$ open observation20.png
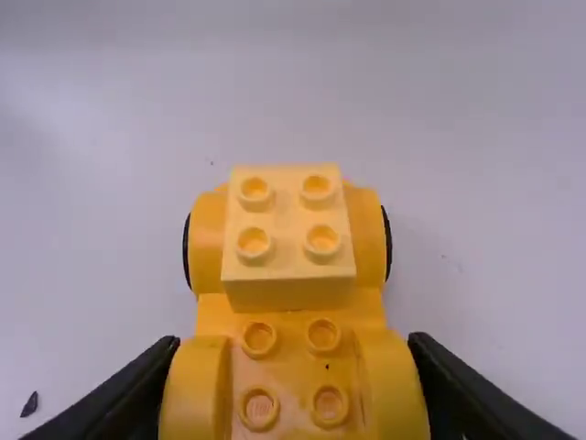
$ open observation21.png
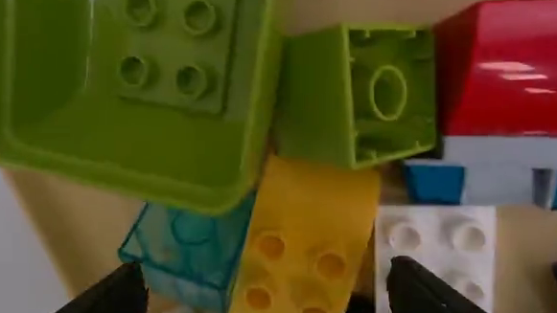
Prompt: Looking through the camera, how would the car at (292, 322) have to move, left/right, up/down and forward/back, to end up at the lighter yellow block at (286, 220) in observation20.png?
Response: 0 in to the left, 1 in up, 0 in forward

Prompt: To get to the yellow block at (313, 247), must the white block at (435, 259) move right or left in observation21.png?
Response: left

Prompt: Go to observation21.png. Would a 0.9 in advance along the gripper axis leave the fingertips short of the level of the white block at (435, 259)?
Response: no

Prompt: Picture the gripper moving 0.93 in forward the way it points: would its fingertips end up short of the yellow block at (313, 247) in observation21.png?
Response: no

